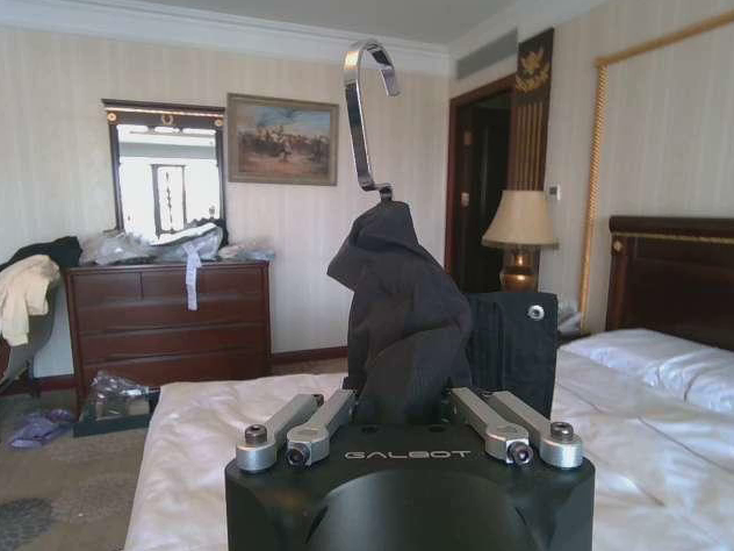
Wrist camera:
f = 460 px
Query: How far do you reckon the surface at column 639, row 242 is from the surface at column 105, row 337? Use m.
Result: 2.973 meters or so.
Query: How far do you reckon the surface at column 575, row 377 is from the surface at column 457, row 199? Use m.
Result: 2.503 meters or so.
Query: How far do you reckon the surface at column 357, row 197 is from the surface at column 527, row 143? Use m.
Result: 1.360 meters or so.
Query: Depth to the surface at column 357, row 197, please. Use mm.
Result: 3672 millimeters.
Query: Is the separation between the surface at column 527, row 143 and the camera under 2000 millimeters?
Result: No
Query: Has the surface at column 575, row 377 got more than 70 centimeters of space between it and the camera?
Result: Yes
